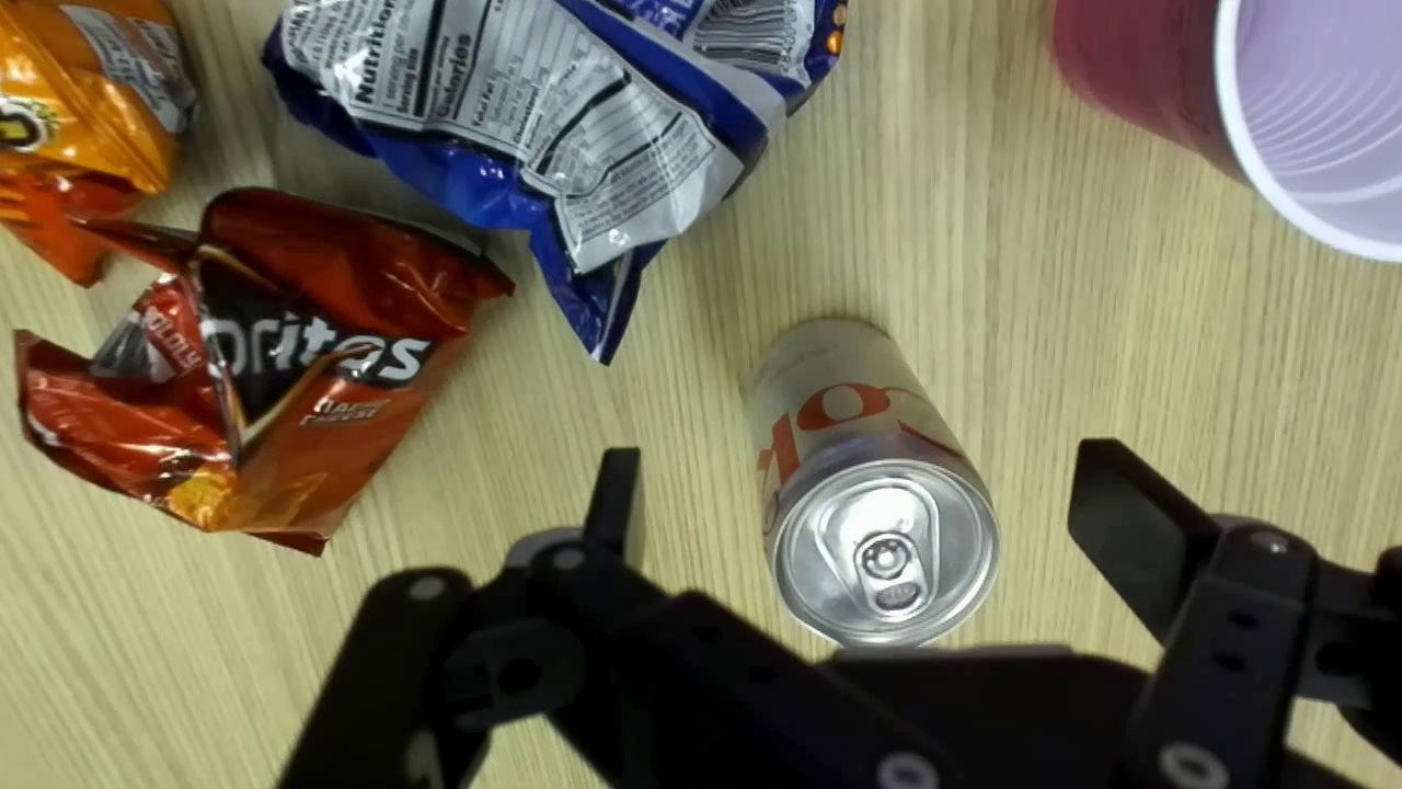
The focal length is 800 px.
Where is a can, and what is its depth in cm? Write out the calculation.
Pixel: (843, 407)
Edges: (761, 494), (976, 470)
Apparent size = sqrt((976 - 761)**2 + (494 - 470)**2) = 216 px
Real size ~ 5.2 cm
Depth = focal length * real size / apparent size = 800 * 5.2 / 216 = 19.3 cm
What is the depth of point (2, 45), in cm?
19.3
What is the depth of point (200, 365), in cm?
24.2
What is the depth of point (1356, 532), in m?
0.308
